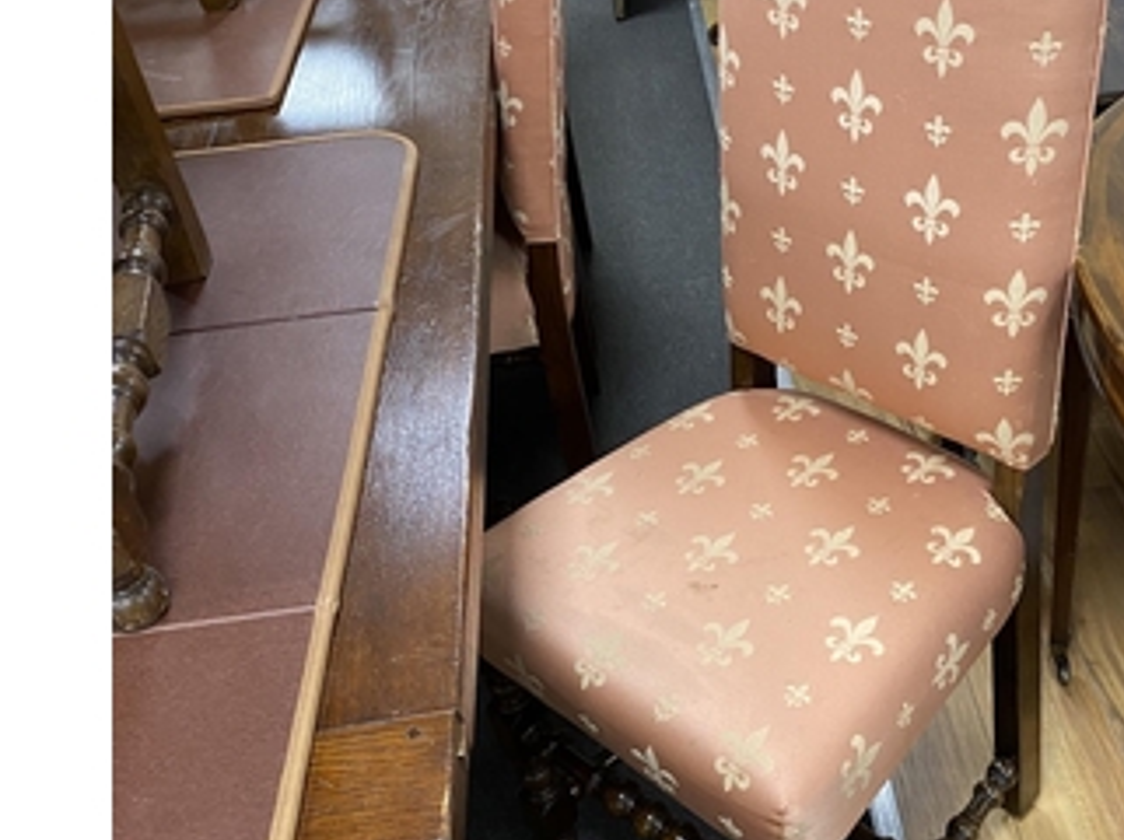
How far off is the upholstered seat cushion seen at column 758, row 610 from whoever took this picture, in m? About 1.63 m.
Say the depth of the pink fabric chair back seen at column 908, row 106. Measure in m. About 1.57 m.
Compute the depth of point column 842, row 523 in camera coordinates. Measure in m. About 1.72 m.
